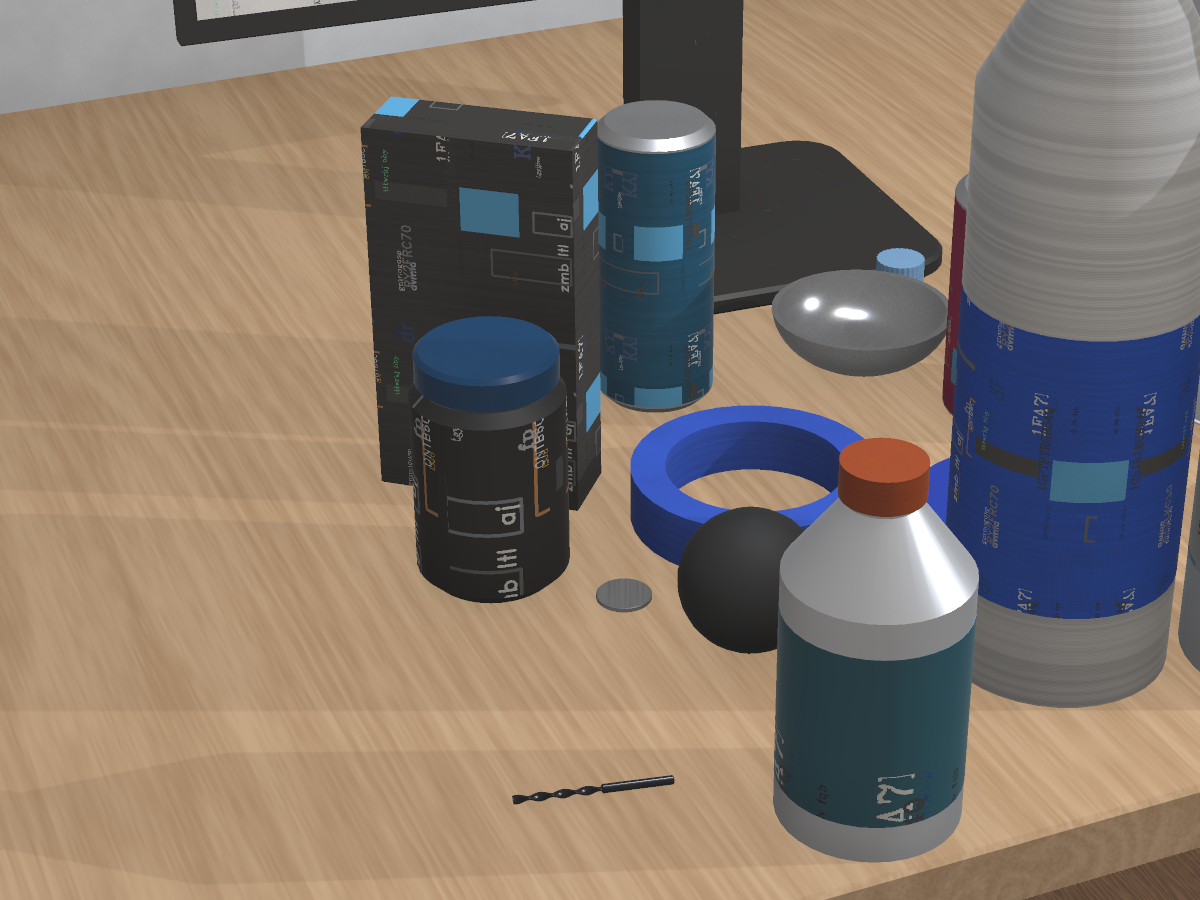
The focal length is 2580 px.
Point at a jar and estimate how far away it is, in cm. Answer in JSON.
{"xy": [489, 459], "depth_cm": 100.0}
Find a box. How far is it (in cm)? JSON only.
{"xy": [483, 250], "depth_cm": 105.3}
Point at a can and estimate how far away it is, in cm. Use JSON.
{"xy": [656, 254], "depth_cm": 113.3}
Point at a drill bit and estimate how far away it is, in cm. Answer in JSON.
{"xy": [594, 789], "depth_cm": 92.8}
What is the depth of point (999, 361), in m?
0.917
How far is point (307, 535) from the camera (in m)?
1.087
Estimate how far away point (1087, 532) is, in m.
0.934
